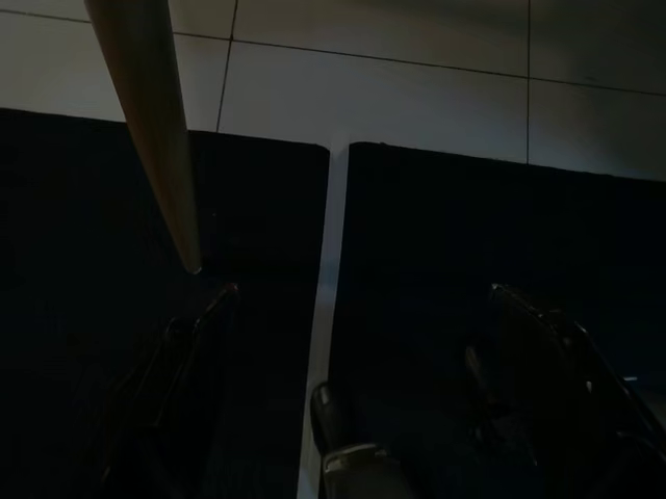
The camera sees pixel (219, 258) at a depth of 66 cm.
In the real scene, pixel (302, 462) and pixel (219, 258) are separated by 33 cm, point to point.
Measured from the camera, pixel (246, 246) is 67 cm away.
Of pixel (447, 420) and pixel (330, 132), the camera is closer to pixel (447, 420).
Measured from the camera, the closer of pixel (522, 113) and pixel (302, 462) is pixel (302, 462).
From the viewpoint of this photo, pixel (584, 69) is 86 cm away.
